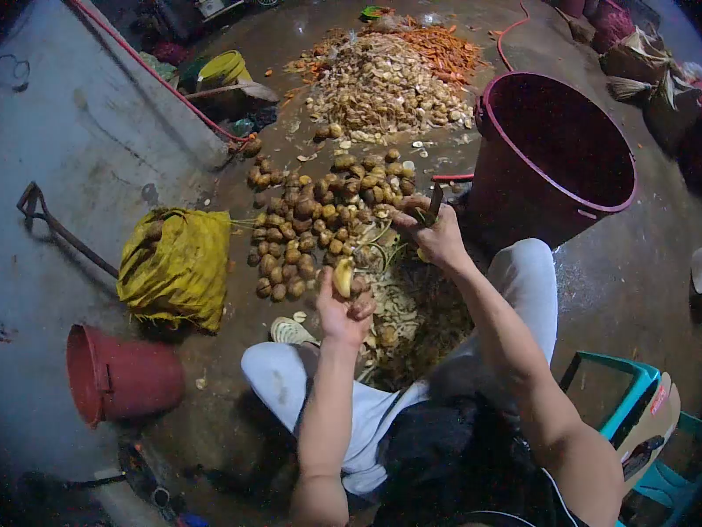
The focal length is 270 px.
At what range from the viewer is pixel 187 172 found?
114.2 centimetres

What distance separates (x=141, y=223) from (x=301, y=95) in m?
1.12

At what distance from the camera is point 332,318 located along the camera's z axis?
0.40 meters

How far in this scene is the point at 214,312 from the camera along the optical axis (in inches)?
38.62

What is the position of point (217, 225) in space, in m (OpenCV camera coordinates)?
(-0.550, -0.155, 1.009)

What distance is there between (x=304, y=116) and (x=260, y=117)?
28.7 centimetres

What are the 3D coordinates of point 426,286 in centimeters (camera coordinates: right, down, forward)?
(24.5, 7.4, 85.2)

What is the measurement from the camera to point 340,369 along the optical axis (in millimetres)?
401

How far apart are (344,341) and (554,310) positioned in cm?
37.7

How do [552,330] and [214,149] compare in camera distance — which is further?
[214,149]

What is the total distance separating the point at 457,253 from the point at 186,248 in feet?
2.84

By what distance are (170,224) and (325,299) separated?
76.3 centimetres

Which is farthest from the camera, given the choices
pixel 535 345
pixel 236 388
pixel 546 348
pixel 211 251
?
pixel 236 388

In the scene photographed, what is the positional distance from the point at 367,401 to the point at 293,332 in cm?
47.0

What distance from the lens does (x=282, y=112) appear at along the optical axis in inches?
52.77

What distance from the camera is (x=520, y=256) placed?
1.301 feet

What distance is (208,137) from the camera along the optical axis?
115.1cm

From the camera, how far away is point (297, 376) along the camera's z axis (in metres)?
0.45

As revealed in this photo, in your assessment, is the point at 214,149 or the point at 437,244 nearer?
the point at 437,244

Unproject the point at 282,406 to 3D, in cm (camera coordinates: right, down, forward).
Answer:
(-12.3, 25.6, 42.4)

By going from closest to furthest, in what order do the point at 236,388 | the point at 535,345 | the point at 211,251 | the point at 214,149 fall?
the point at 535,345
the point at 211,251
the point at 236,388
the point at 214,149

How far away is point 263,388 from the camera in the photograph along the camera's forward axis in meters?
0.43

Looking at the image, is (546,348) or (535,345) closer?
(535,345)
